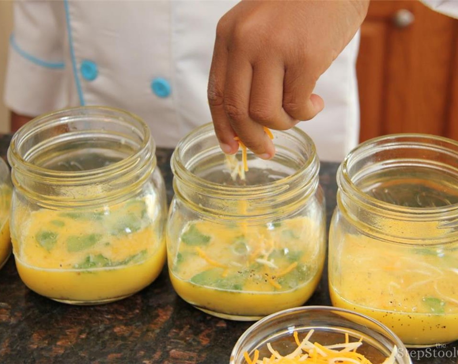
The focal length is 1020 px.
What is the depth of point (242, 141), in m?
0.53
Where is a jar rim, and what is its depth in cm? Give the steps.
Position in the image: (241, 188)
Edge pixels: (170, 162), (317, 166)
Span in the image = √((317 − 170)² + (166 − 162)²) = 147 px
True span ≈ 8.0 cm
Distance from the camera = focal length × true span ÷ span in the image = 1020 × 8.0 ÷ 147 = 55.5 cm
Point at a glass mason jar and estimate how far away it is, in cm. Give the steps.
Position in the image: (86, 205)
Edge pixels: (79, 108), (94, 303)
Span in the image = √((94 − 79)² + (303 − 108)²) = 196 px
True span ≈ 11.0 cm
Distance from the camera = focal length × true span ÷ span in the image = 1020 × 11.0 ÷ 196 = 57.2 cm
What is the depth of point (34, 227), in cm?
57.4
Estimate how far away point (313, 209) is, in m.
0.57
